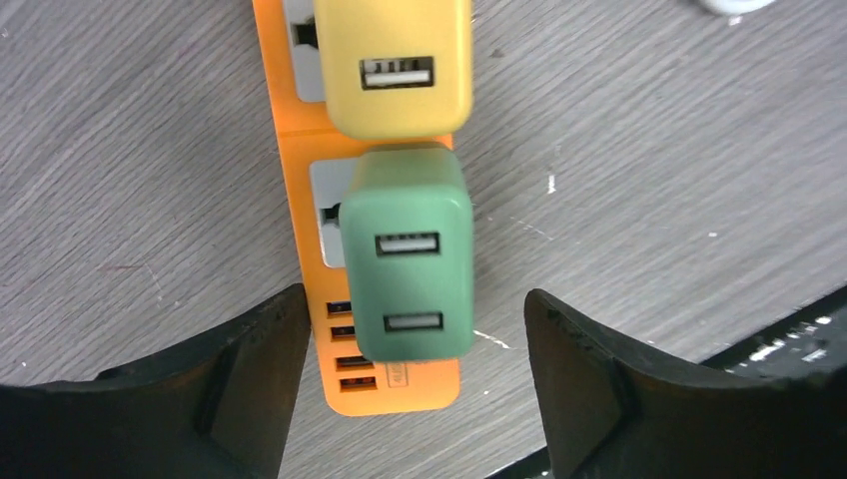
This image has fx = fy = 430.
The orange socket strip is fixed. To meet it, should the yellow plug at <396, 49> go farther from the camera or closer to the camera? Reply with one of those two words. farther
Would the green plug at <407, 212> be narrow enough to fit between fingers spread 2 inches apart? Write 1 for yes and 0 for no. 1
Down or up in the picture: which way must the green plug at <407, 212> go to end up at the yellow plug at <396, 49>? up
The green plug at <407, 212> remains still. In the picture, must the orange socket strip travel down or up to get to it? up
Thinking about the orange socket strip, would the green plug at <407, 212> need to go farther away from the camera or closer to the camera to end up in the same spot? farther
